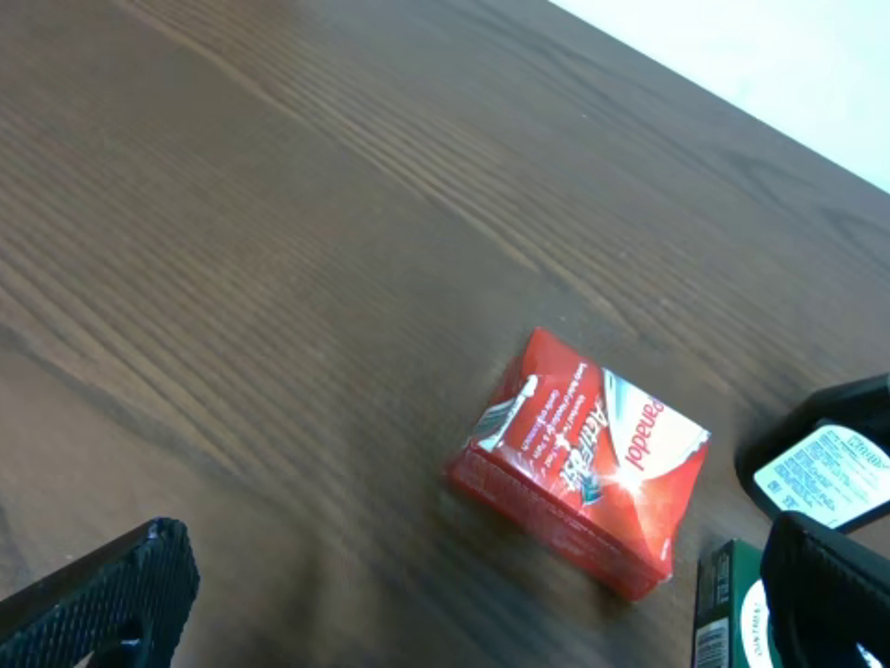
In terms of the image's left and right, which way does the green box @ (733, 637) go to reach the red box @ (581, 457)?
left
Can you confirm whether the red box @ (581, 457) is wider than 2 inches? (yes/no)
Yes.
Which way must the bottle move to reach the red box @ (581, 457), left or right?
left
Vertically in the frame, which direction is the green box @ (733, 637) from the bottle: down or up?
down
